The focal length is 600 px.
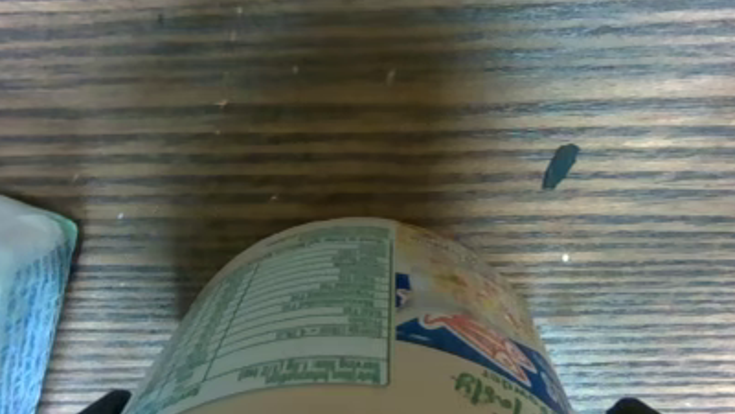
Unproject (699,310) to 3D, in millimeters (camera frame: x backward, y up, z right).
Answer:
(-110, -20, 63)

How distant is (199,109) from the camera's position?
0.10 m

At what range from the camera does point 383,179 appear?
0.10 metres

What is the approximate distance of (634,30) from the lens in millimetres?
94

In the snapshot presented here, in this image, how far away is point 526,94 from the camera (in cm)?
9.8

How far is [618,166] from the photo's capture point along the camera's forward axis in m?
0.10

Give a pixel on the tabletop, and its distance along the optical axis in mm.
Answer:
(359, 46), 96 mm

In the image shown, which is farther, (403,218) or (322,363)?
(403,218)

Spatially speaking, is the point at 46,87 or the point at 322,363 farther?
the point at 46,87

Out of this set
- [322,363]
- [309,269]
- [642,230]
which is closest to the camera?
[322,363]

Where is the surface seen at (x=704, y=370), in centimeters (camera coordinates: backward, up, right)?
(-11.5, -3.2, 6.7)

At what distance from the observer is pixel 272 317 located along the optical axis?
0.07 meters

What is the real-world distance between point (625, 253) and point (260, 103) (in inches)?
2.76

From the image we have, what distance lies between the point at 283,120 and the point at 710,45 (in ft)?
0.23

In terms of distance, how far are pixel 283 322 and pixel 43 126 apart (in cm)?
6.1

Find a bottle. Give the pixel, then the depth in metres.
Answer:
[359, 341], 0.066 metres

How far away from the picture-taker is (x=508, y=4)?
0.09 m

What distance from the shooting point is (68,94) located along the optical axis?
0.10 meters
